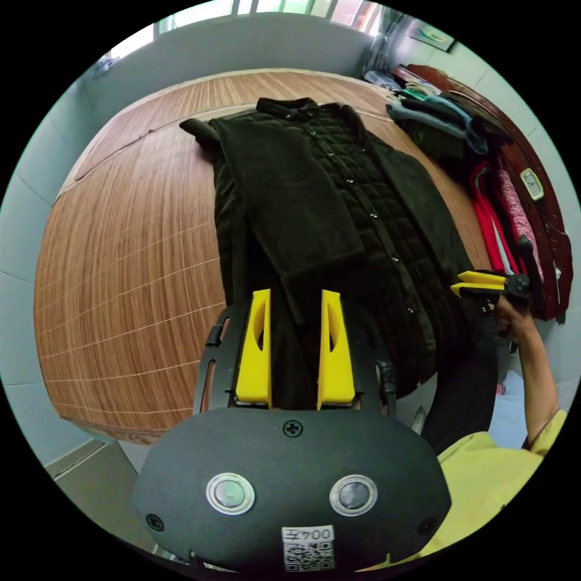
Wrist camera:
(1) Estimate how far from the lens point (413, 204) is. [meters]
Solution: 0.289m
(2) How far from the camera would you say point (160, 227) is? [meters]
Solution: 0.222m
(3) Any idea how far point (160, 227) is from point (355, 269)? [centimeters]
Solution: 32.6cm
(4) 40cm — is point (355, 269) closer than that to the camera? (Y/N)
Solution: Y
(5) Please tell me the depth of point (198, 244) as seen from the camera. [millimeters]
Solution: 226mm
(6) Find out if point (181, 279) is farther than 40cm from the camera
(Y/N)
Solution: N
